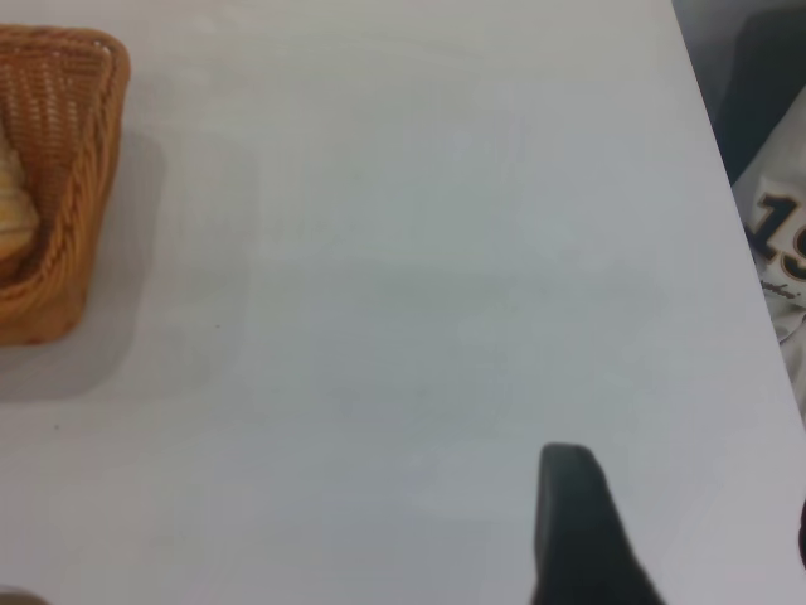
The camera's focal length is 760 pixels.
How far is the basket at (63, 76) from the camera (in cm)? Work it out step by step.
Physical size ≈ 18.0 cm
Opposite edges: (64, 29), (64, 334)
Apparent size = 334 − 29 = 305 px
Depth = focal length × physical size / apparent size = 760 × 18.0 / 305 = 44.9 cm
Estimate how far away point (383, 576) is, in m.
0.40
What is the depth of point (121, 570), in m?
0.39
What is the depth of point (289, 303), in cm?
47.5
